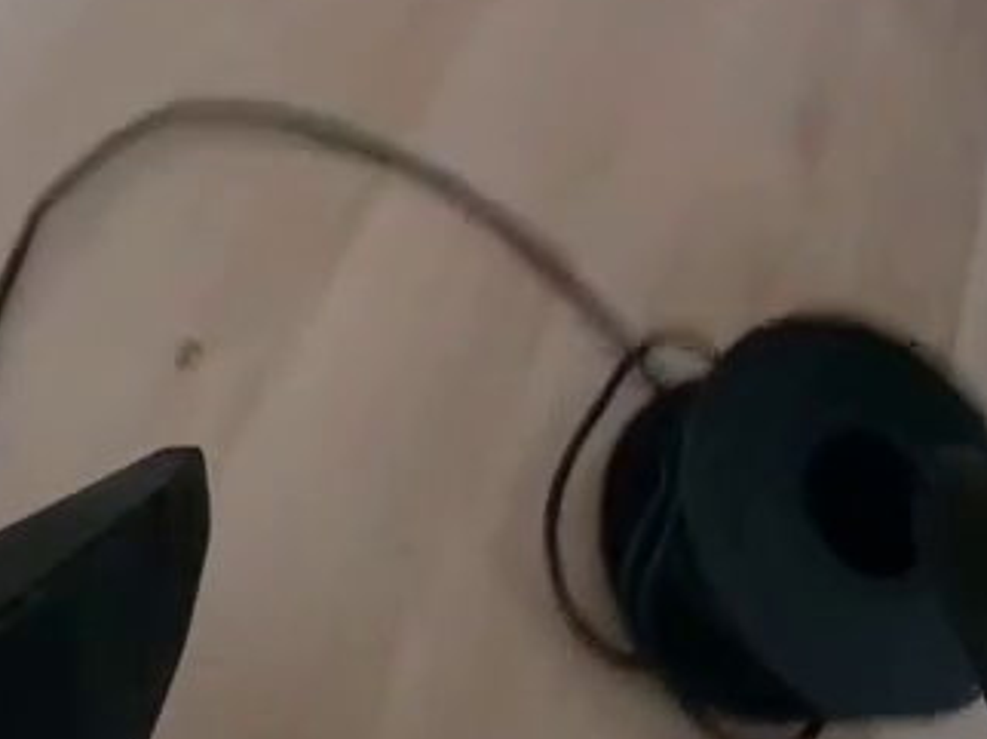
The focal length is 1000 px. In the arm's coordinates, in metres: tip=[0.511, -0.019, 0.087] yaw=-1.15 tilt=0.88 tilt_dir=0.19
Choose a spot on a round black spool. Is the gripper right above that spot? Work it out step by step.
Round black spool: at (770, 458)
Going straight down, the gripper lands at: (421, 629)
Offset right in the image ≈ 0.051 m
Offset up in the image ≈ 0.023 m
Image right, in the arm's axes = (cos(yaw), sin(yaw)) = (cos(-1.15), sin(-1.15)) = (0.408, -0.913)
Image up, in the arm's axes = (-sin(yaw), cos(yaw)) = (0.913, 0.408)
Move = offset right × image right + offset up × image up = 0.051 × (0.408, -0.913) + 0.023 × (0.913, 0.408) = (0.042, -0.037) m
New position = tip + move = (0.511, -0.019) + (0.042, -0.037) = (0.553, -0.056) m
Length of the move = √(0.042² + (-0.037)²) = 0.056 m
Lined up (within 0.02 m)? 0.056 ≥ 0.02, so no
